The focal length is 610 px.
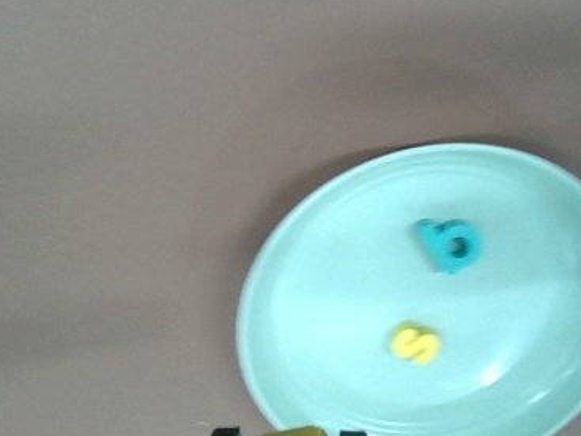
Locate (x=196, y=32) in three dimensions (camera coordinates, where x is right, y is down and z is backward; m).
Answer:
(-0.040, -0.079, -0.266)

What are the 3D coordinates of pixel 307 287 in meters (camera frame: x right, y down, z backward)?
(0.009, 0.035, -0.309)

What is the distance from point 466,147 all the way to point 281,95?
85 mm

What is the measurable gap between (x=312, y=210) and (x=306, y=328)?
0.073 meters

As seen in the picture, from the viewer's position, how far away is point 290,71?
0.273m

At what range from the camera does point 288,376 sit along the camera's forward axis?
32.3 cm

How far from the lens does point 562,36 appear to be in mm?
266

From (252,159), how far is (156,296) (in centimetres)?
9.0

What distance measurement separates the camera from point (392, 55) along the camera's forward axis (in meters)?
0.270

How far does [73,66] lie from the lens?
0.272 meters

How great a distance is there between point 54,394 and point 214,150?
17.0 centimetres

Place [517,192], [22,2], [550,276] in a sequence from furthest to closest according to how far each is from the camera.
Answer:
1. [550,276]
2. [517,192]
3. [22,2]

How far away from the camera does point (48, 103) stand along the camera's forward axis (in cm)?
27.8

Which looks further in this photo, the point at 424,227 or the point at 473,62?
the point at 424,227

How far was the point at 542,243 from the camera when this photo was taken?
30.1cm

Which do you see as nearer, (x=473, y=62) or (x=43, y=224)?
(x=473, y=62)

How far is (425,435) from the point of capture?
344 millimetres

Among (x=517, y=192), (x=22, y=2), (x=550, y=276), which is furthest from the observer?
(x=550, y=276)

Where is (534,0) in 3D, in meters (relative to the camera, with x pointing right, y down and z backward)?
(0.106, -0.094, -0.260)

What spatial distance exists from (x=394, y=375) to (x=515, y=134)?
0.146 metres

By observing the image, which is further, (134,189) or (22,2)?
(134,189)

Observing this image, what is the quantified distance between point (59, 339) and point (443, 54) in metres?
0.241

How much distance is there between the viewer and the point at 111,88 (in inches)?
10.84
